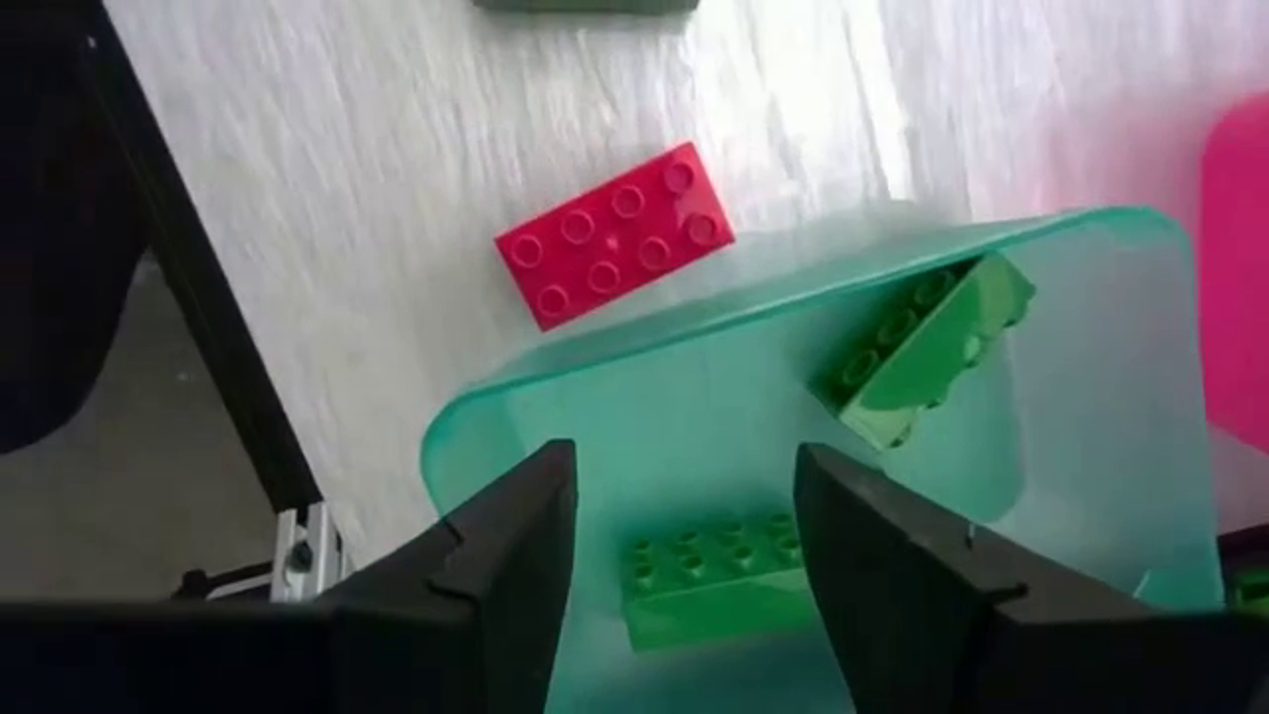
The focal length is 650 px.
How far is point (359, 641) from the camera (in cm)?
3.8
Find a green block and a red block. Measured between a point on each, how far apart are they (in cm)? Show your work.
Green block: at (716, 586), depth ≈ 20.0 cm
Red block: at (615, 238), depth ≈ 18.8 cm
Difference across the image ≈ 11.0 cm
Depth difference = 20.0 - 18.8 = 1.2 cm
Distance = √(difference across the image² + depth difference²) = √(11.0² + 1.2²) = 11.1 cm
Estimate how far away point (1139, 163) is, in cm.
20.4
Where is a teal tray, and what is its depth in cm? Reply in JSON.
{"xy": [1059, 447], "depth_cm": 21.3}
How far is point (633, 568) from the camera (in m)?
0.212
